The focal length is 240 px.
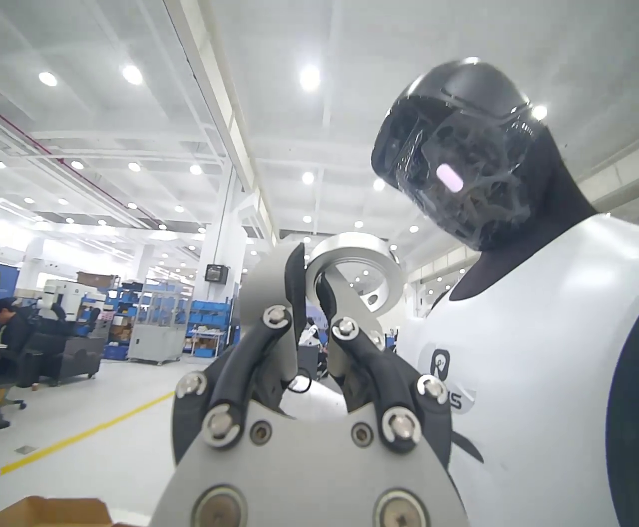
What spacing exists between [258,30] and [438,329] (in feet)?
15.72

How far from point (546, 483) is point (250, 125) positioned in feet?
18.65

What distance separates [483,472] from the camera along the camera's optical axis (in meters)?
0.18

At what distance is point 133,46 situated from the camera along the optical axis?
3.28 metres

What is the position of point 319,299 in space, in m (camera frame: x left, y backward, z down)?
(-0.004, -0.118, 0.016)

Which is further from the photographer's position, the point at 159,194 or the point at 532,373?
the point at 159,194

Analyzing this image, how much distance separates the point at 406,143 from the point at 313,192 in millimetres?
6490

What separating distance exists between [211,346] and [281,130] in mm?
5373

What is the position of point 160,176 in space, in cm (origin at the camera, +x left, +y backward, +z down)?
(382.7, -589.2, -229.2)

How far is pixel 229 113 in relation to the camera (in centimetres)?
420.7

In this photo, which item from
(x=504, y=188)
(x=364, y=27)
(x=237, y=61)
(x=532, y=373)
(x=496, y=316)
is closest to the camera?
(x=532, y=373)

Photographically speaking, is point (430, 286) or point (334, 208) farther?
point (430, 286)

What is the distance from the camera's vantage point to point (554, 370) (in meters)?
0.15

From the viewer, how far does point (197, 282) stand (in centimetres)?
633.2

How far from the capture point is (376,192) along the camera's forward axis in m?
6.21

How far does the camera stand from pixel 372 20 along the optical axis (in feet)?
10.32

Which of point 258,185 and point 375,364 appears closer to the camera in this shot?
point 375,364

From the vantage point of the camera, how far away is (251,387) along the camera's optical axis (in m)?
0.07

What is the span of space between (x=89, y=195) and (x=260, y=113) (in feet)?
17.19

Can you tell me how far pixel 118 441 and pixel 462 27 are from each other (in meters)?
6.55

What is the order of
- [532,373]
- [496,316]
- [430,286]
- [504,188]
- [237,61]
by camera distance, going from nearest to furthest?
[532,373] < [496,316] < [504,188] < [237,61] < [430,286]

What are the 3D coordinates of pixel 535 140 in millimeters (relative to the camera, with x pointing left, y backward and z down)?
(-238, -235, -134)

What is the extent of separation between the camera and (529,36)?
297.8 centimetres
